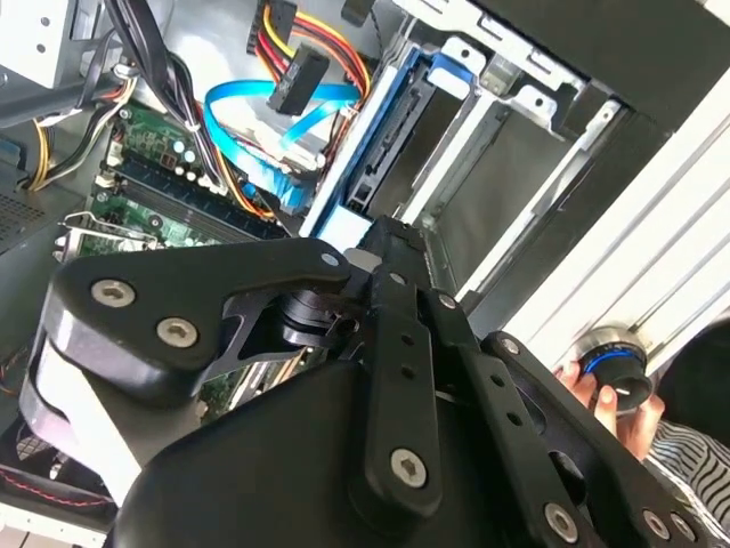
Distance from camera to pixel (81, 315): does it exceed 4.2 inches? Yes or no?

no

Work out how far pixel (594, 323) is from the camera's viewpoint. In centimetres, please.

roughly 42.9 centimetres

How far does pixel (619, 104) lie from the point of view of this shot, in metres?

roughly 0.169 metres

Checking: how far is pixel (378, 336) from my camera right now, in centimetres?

roughly 8.8 centimetres

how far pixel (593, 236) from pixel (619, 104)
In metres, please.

roughly 0.239 metres

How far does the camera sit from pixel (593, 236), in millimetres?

roughly 384 millimetres

